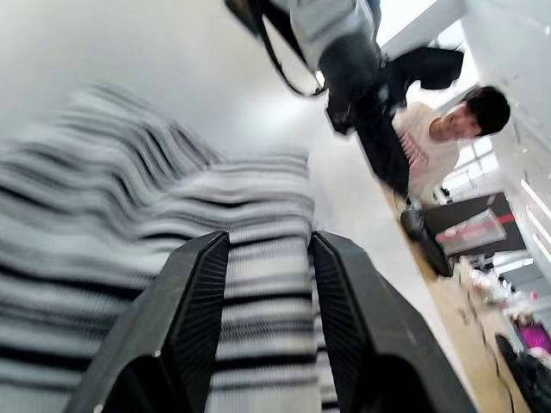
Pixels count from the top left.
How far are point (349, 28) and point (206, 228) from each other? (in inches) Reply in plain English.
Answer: 7.4 inches
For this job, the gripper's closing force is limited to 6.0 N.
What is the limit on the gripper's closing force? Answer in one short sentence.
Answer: The closing force is limited to 6.0 N.
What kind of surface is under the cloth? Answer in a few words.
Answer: A smooth, white surface.
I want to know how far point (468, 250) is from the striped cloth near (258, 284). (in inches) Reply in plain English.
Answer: Close to 34.0 inches.
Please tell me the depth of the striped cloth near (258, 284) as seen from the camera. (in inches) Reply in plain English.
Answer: 3.9 inches or so.
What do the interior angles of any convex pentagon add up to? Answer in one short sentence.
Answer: They add up to 540 degrees.
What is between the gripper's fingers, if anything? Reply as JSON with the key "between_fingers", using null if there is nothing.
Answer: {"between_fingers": "black and white striped cloth"}
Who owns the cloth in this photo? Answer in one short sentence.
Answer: The photo can't tell me who owns the cloth.
